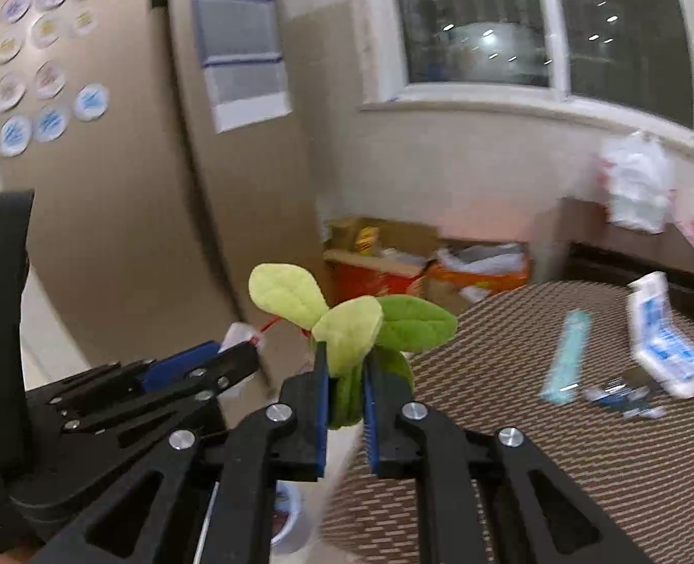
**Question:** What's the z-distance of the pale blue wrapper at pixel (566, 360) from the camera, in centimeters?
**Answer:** Around 29.2 centimeters.

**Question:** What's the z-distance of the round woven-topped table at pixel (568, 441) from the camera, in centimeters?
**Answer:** Around 21.3 centimeters.

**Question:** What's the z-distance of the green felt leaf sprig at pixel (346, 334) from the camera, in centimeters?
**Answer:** Around 11.1 centimeters.

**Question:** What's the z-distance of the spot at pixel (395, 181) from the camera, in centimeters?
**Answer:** Around 129.6 centimeters.

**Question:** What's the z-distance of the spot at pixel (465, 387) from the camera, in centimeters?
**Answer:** Around 29.6 centimeters.

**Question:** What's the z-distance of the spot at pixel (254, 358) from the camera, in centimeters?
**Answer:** Around 17.0 centimeters.

